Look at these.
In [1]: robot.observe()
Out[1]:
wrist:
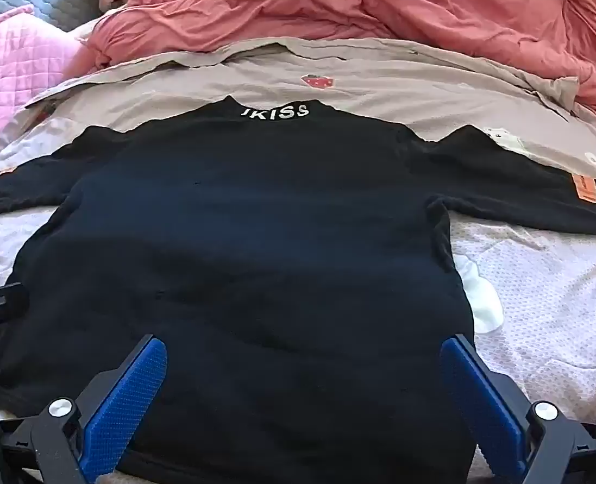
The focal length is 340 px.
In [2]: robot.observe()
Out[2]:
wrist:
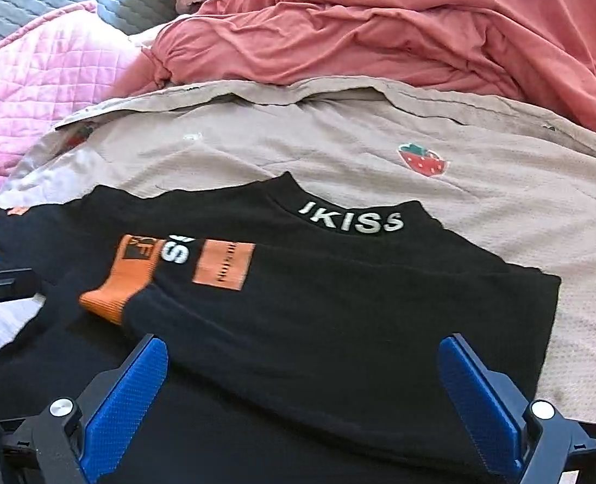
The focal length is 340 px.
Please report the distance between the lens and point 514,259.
Approx. 252 millimeters.
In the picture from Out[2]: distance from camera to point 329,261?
Approx. 262 millimeters.
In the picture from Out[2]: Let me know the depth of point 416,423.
Approx. 166 millimeters.
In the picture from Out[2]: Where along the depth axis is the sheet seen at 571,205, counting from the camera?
Approx. 287 millimeters.
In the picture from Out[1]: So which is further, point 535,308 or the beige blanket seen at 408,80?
The beige blanket seen at 408,80.
